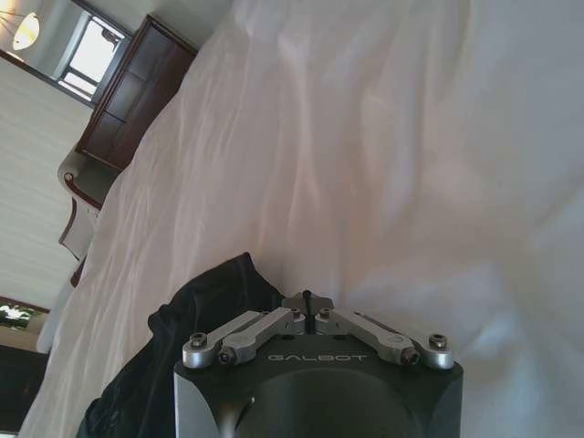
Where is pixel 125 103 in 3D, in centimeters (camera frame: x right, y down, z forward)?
(-121.0, -88.4, 264.7)

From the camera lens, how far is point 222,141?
0.503 m

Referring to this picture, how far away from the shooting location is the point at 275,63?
479mm

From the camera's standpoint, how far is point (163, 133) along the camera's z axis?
99.4 cm

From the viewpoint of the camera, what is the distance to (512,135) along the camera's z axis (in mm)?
161

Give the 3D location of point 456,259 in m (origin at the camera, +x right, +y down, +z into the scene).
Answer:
(0.076, 0.017, 0.160)

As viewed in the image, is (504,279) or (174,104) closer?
(504,279)

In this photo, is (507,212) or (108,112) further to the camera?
(108,112)

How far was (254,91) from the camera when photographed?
494 mm

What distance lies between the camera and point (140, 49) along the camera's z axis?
97.98 inches

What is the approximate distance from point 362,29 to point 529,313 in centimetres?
28.3

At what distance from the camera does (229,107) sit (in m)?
0.556

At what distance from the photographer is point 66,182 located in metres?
2.578

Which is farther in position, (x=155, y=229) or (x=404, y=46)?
(x=155, y=229)

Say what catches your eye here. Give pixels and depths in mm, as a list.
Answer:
- bunched black sleeve [220, 292]: 307 mm

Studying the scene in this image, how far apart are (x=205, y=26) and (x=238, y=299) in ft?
10.473

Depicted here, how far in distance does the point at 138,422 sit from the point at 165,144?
0.699 meters

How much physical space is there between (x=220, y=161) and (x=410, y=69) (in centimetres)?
28.9
